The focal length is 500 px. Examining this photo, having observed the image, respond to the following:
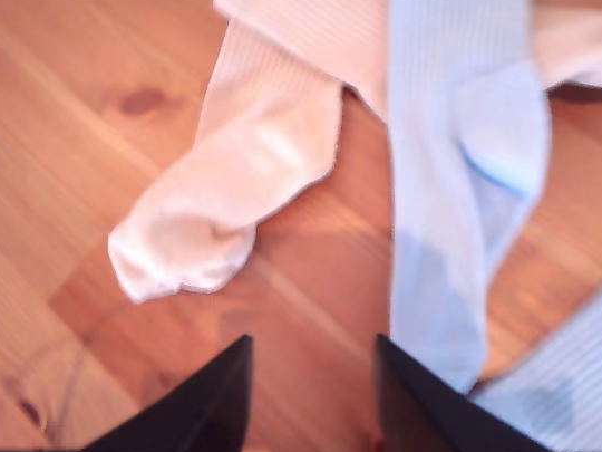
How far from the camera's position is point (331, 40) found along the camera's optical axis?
26.2cm

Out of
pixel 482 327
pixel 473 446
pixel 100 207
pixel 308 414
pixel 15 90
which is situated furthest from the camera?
pixel 15 90

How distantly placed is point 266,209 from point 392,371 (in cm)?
14.2

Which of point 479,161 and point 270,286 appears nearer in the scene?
point 479,161

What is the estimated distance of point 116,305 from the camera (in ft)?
0.847

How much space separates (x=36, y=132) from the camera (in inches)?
11.75

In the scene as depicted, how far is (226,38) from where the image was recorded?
10.65 inches

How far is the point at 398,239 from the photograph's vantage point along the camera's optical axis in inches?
8.37

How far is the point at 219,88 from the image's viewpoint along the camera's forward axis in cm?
26.2

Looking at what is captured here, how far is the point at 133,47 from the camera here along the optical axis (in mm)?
301

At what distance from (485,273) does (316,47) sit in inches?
5.59

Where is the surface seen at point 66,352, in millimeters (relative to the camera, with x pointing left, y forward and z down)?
(119, 257, 64)

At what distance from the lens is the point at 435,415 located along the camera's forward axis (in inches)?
3.45

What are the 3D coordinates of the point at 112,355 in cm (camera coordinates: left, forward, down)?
(9.4, 25.1, 6.5)

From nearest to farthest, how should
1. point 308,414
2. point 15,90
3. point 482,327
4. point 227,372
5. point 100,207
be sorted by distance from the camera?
point 227,372 → point 482,327 → point 308,414 → point 100,207 → point 15,90

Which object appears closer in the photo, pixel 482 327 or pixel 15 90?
pixel 482 327

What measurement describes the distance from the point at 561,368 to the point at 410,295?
0.068 metres

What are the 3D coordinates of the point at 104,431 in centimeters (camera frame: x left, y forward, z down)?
(9.5, 24.2, 9.9)

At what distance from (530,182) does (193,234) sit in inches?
5.79

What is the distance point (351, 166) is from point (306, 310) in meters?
0.075

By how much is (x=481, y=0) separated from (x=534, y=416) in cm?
18.5

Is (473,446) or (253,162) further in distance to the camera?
(253,162)

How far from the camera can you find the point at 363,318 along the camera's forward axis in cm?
23.0
